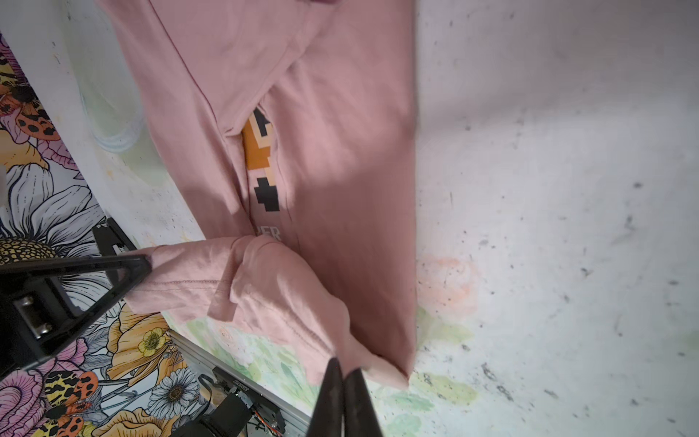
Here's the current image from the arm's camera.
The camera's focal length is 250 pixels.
How far from the camera would you say the spot at [584, 56] is?
A: 5.9 cm
B: 8.9 cm
C: 13.5 cm
D: 20.5 cm
B: 8.9 cm
From this vantage point, how far off is the spot at [587, 402]?
A: 25.4 cm
B: 14.2 cm
B: 14.2 cm
Is the spot at [616, 390] more than 30 cm from where the picture was taken?
A: No
B: Yes
A: No
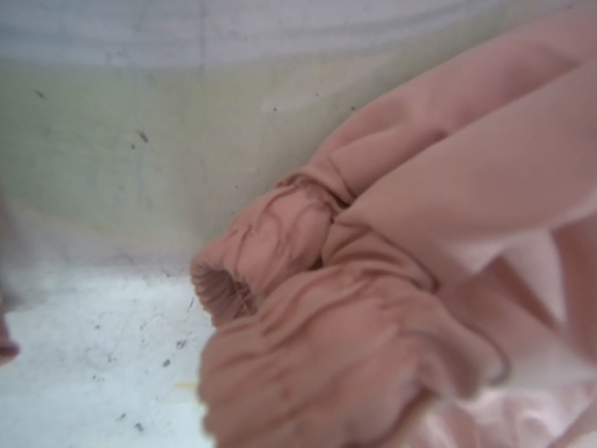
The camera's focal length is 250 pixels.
How far from the camera would you say the spot at [61, 432] is?
A: 11.7 cm
B: 7.1 cm
C: 4.3 cm
A: 11.7 cm
From this vantage point, how far off is the spot at [182, 215]?
A: 8.7 cm
B: 15.8 cm
A: 8.7 cm
Is the spot at [434, 64] more than 4 cm from where the picture was taken?
A: Yes
B: No
A: Yes
